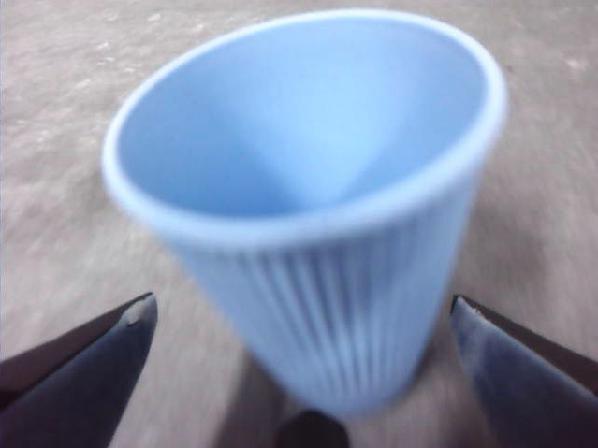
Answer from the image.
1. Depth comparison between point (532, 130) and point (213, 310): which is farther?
point (532, 130)
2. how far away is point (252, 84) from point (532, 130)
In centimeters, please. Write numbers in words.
eighteen centimetres
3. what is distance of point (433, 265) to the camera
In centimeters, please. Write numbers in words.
nine centimetres
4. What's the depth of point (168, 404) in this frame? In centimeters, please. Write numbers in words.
sixteen centimetres
